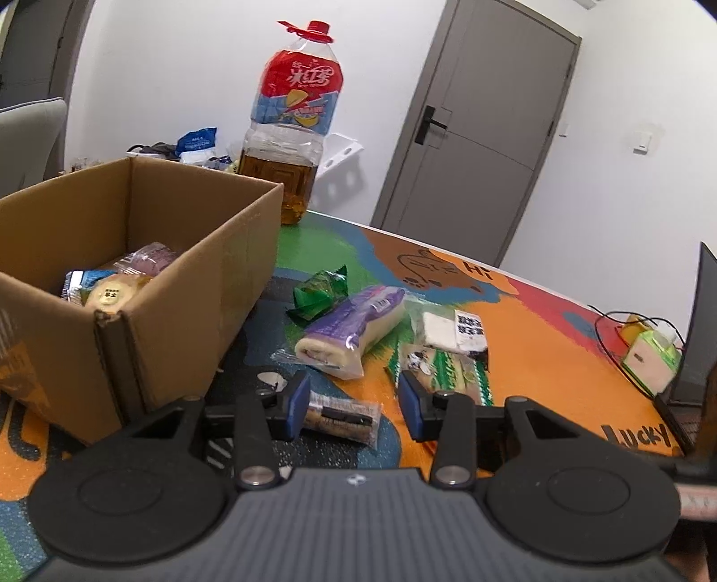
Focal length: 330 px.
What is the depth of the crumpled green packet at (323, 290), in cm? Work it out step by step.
True size ≈ 5.8 cm
Endpoints: (288, 314), (346, 276)
Size in the image = sqrt((346 - 288)^2 + (314 - 276)^2) = 69 px
Distance = focal length * true size / size in the image = 330 * 5.8 / 69 = 27.7 cm
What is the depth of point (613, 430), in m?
0.251
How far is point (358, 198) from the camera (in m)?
1.869
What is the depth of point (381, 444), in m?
0.188
